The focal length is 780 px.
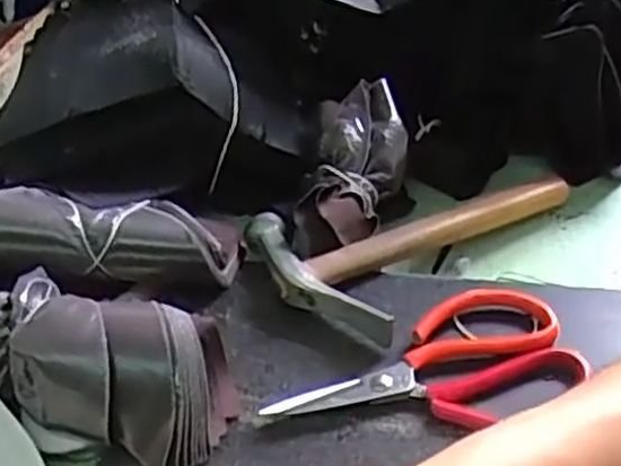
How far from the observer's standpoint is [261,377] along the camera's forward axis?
45.6 cm

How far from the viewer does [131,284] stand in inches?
19.94

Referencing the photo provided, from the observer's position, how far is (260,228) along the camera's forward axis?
536 millimetres

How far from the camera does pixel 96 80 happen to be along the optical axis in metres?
0.545

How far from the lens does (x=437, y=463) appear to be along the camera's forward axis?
25.6 cm

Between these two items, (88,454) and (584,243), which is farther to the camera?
(584,243)

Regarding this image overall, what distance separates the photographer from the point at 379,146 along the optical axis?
21.77 inches

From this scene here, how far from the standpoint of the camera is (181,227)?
501 mm

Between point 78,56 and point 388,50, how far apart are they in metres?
0.227

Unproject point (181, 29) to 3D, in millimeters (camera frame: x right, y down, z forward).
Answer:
(-90, -142, 562)

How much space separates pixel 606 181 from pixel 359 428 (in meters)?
0.316

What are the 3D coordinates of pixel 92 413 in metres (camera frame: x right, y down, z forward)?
(-0.118, 0.099, 0.424)

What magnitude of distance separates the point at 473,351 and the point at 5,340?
26.3 cm

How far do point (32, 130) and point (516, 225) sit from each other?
344mm

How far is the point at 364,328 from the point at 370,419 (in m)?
0.062

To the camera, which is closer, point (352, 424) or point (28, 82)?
point (352, 424)

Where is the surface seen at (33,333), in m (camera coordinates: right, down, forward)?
(-0.152, 0.056, 0.433)

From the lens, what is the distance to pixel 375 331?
0.458 metres

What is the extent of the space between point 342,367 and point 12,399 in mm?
185

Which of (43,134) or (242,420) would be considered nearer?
(242,420)

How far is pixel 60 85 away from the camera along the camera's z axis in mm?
547
